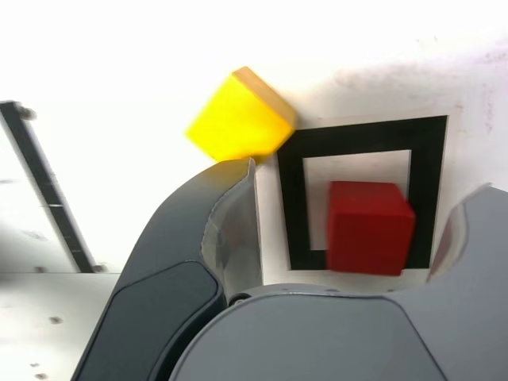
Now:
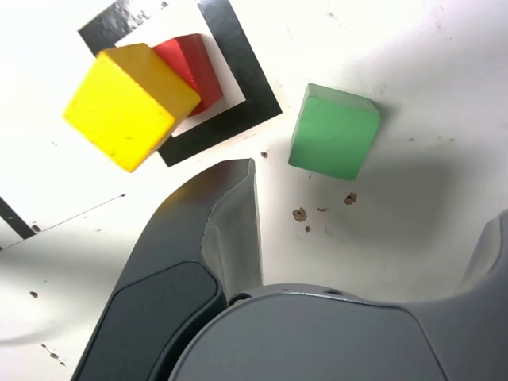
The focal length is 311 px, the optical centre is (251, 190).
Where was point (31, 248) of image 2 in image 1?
[82, 281]
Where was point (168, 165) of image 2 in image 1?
[290, 268]
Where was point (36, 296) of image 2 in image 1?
[56, 322]
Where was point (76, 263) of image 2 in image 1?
hidden
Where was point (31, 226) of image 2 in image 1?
[94, 265]
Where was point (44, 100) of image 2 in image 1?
[191, 170]
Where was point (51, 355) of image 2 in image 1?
[36, 375]
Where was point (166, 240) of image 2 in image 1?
on the gripper
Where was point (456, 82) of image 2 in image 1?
out of view
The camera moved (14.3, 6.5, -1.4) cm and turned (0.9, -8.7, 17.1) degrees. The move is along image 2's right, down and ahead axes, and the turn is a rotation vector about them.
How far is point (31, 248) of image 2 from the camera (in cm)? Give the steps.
Match in image 1: (82, 281)
Lens distortion: small
With the camera's turn undone = (82, 281) rotated by (-0.9, 8.7, -17.1) degrees = (170, 317)
Disparity in x = 170 − 31 = 139 px
Pixels from centre = 170 − 251 = -81 px
Depth = (focal length × move right − pixels from centre × move ahead) / disparity = (311 × 14.3 − (-81) × (-1.4)) / 139 = (4447.3 − 113.4) / 139 = 4333.9 / 139 = 31.2 cm
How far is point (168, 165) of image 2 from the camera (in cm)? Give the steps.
Match in image 1: (290, 268)
Lens distortion: small
With the camera's turn undone = (290, 268) rotated by (-0.9, 8.7, -17.1) degrees = (362, 253)
Disparity in x = 362 − 168 = 194 px
Pixels from centre = 362 − 251 = 111 px
Depth = (focal length × move right − pixels from centre × move ahead) / disparity = (311 × 14.3 − 111 × (-1.4)) / 194 = (4447.3 − (-155.4)) / 194 = 4602.7 / 194 = 23.7 cm
